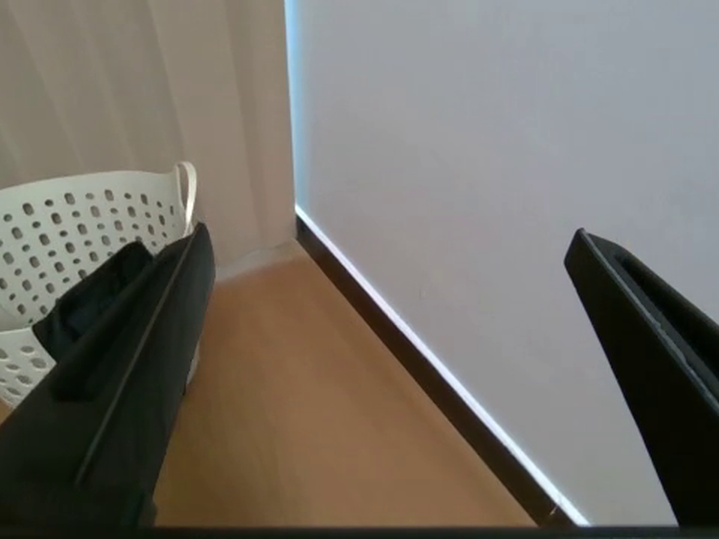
Taking depth into account, what's the distance between the surface at (484, 192) and the surface at (211, 139)? Roughly is fine.
Answer:
around 22 inches
Kindly provide the distance between the surface at (226, 443) and the surface at (303, 473). Roughly is fine.
Answer:
around 6 inches
How much greater is the camera distance to the surface at (2, 174) than to the surface at (484, 192)? Roughly is fine.
Answer:
around 8 inches
Give the depth of the surface at (211, 139) relative to the camera. Roughly is fine.
Answer:
around 36 inches
What is the distance between the camera and the surface at (303, 473)? Roughly is fine.
Answer:
around 32 inches
How far into the scene is the surface at (226, 443), counting from the camera? Roughly is fine.
Answer:
around 33 inches
What's the distance to the surface at (17, 57) from the camera position? Roughly is fine.
Answer:
around 27 inches
What depth would a depth sensor at the camera report for the surface at (183, 178)? Roughly is fine.
Answer:
around 32 inches
